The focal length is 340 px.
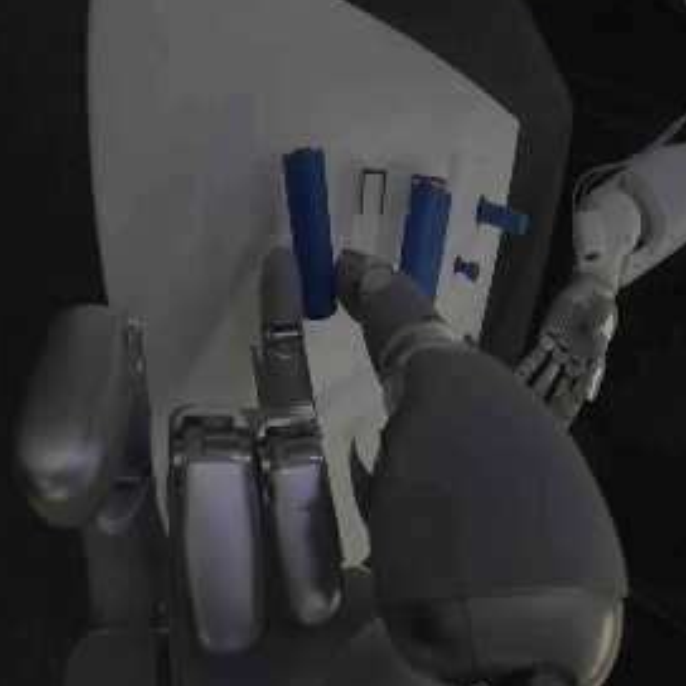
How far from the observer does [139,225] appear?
0.100 meters

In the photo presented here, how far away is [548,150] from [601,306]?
0.239 m

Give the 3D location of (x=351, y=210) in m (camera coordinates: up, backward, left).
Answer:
(0.056, -0.175, -0.005)

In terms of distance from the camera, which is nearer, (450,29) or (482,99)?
(450,29)

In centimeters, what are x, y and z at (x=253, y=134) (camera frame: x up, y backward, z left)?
(6.6, -12.3, 3.5)

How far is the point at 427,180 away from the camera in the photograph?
19.0 centimetres

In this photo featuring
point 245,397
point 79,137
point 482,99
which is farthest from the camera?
point 482,99

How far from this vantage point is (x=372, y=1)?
0.476ft

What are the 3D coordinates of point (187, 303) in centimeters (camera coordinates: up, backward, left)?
(1.3, -12.2, 5.9)

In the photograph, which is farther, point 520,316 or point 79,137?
point 520,316

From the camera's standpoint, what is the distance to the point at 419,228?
0.608 feet

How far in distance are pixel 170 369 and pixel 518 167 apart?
40.7cm

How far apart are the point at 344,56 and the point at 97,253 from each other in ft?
0.421

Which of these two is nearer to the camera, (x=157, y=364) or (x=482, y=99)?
(x=157, y=364)

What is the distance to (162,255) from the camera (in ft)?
0.359

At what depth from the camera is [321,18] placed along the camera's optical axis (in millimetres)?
128

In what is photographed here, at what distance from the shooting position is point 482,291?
1.186 ft

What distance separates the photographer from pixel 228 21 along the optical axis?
0.101 metres

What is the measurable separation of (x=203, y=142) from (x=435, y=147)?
0.165m

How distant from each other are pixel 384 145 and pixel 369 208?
0.035m

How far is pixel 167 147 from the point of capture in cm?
10.0

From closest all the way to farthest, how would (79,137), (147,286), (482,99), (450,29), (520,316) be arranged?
(79,137) → (147,286) → (450,29) → (482,99) → (520,316)

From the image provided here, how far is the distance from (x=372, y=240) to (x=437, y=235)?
4.0cm
